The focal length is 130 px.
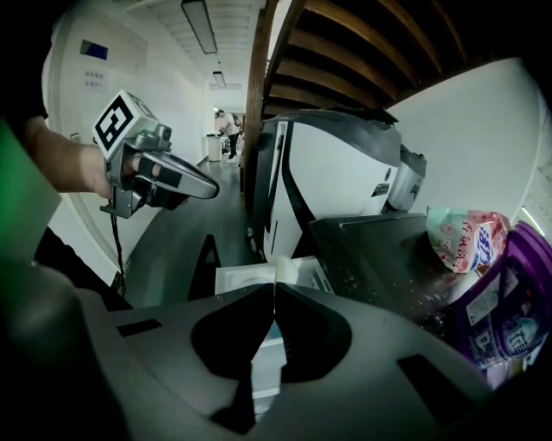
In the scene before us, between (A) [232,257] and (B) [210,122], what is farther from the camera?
(B) [210,122]

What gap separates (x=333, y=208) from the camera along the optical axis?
406mm

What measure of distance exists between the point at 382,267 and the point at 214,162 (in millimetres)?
4543

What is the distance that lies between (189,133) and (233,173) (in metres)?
1.502

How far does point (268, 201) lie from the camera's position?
26.14 inches

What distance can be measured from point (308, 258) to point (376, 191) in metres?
0.398

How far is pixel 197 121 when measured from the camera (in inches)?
102.46

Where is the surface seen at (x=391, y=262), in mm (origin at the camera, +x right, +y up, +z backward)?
(176, -65, -152)

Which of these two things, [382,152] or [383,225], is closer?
[383,225]

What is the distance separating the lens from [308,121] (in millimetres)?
357

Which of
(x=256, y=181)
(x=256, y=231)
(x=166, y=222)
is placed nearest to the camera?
(x=256, y=181)

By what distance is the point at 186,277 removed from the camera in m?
0.845

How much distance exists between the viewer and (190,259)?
98.7 centimetres

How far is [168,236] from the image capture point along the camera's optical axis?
116.3 centimetres

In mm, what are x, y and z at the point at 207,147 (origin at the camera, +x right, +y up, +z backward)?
(-2167, 2324, -3615)

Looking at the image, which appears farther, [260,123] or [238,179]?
[238,179]

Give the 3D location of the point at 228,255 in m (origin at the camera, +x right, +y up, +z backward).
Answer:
(-0.406, -0.316, -1.079)

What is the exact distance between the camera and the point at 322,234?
0.602 ft

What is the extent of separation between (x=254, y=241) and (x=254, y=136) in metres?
1.051

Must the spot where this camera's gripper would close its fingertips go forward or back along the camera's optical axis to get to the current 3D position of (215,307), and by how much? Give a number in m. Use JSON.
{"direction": "back", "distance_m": 0.049}

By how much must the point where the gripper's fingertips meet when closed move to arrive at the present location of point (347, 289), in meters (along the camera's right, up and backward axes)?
(0.084, -0.022, -0.012)

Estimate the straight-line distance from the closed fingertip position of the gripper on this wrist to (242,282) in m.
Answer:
0.079

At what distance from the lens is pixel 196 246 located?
1.112 meters

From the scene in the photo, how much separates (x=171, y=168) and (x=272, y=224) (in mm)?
567

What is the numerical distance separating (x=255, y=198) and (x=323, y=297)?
818 millimetres

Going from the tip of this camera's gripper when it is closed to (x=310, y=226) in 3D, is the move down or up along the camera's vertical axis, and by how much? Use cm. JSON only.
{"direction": "up", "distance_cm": 4.1}

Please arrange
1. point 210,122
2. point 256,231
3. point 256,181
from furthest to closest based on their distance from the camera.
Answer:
point 210,122 > point 256,231 > point 256,181
